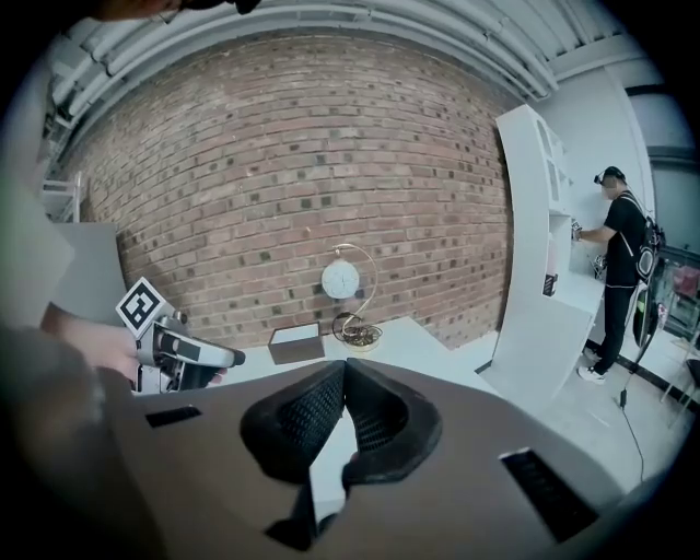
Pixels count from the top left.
If I'm looking through this camera, how far away is the spot at pixel (292,253) (inches)? 25.3 inches
Estimate the camera's range to the spot at pixel (401,284). I need it in inches. 30.3 inches
How far away from the viewer does the spot at pixel (233,151) sit (inches)? 19.7 inches
What's the z-distance of the spot at pixel (333,163) from the camera (inches)? 23.3 inches
Does the camera see the spot at pixel (317,203) from a shorter distance than the spot at pixel (466,276)? (Y/N) Y
How far away does the spot at pixel (387,138) sit from the point where this was shot (inches)? 23.7 inches
